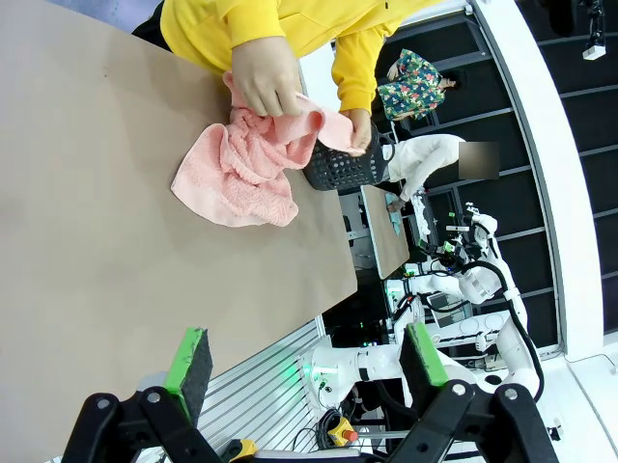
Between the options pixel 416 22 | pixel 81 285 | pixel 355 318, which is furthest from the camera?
pixel 416 22

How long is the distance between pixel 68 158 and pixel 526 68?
15.212 feet

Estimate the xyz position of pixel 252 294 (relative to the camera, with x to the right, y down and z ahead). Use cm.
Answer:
(-10.9, 11.3, 67.3)

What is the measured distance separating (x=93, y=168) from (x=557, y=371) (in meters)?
4.431

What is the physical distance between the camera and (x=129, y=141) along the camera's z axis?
0.463 metres

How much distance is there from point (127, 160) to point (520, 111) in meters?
4.371

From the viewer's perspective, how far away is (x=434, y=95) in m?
3.015

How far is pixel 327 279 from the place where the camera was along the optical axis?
102.1 cm

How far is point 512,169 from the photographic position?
370.6 centimetres

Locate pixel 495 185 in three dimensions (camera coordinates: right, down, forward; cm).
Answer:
(227.7, -62.3, 381.3)

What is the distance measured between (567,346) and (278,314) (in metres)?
4.210

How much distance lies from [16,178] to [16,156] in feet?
0.090

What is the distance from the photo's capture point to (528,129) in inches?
136.14

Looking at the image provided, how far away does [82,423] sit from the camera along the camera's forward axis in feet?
0.259

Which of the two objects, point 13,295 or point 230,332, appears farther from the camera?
point 230,332

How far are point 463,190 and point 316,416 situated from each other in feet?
12.138

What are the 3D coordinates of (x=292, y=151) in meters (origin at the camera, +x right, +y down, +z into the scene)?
(-0.032, -0.168, 0.680)

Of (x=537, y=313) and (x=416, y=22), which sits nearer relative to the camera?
(x=537, y=313)

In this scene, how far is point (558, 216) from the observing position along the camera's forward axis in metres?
3.314

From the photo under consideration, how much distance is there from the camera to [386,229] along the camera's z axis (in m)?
2.386

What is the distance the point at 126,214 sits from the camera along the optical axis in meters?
0.438

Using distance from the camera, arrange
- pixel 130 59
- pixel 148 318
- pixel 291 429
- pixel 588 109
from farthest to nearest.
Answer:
pixel 588 109 > pixel 291 429 > pixel 130 59 > pixel 148 318

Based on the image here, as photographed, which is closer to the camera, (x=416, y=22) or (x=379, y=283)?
(x=379, y=283)
